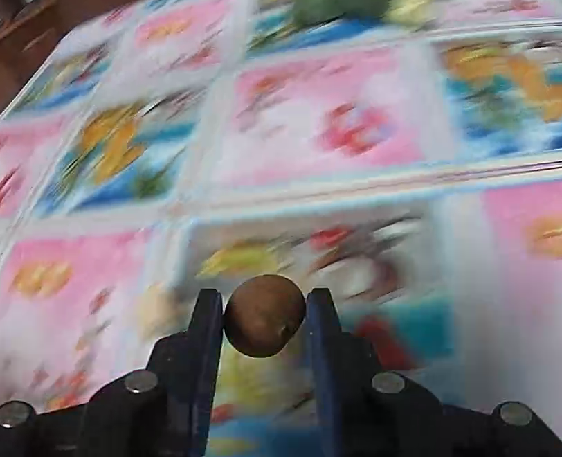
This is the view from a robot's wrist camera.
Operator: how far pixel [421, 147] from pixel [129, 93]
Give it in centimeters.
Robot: 26.3 cm
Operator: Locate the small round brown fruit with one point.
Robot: [264, 316]
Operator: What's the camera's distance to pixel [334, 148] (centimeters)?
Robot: 23.0 cm
